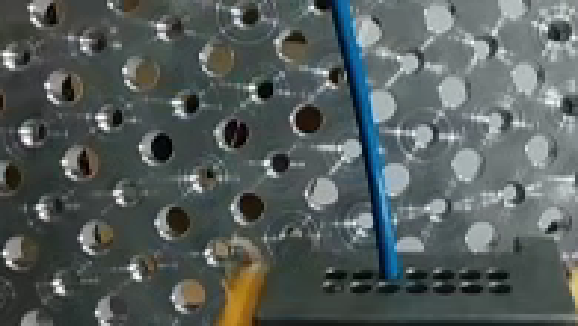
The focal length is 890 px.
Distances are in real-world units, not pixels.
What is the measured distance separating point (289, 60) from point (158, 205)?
0.052 m

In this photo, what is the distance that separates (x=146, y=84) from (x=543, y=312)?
0.504 feet

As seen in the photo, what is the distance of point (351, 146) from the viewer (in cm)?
23.7

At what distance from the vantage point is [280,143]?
23.8cm

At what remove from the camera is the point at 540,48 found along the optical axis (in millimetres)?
231

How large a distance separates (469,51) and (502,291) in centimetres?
12.7

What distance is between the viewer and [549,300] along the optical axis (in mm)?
113

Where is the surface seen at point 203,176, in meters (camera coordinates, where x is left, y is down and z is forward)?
(0.022, 0.004, 0.241)

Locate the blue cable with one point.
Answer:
(345, 48)

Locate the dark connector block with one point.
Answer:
[416,297]

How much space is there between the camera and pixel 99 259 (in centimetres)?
24.3

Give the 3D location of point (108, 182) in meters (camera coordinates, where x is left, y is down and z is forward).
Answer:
(0.047, 0.005, 0.242)

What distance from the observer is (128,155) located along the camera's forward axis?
242mm

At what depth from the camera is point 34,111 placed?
9.58 inches

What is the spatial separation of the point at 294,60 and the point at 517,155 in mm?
64

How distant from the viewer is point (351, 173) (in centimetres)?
23.7
